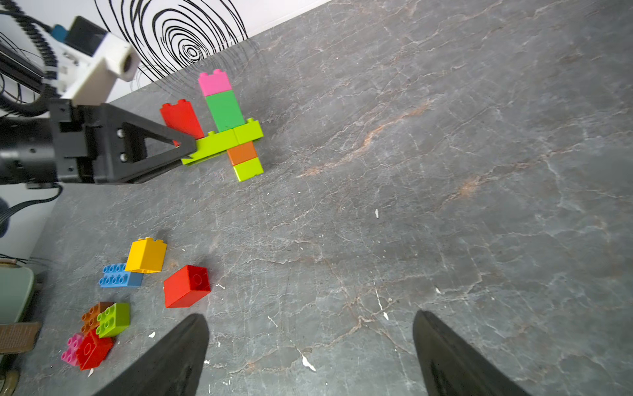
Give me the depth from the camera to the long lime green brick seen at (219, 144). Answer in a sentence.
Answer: That's 0.254 metres.
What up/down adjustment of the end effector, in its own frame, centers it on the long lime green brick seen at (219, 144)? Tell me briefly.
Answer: 0.025 metres up.
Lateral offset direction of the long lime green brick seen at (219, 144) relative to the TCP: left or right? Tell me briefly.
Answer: Left, that's it.
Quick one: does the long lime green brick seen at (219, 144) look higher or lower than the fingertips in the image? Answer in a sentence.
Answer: The long lime green brick seen at (219, 144) is higher in the image.
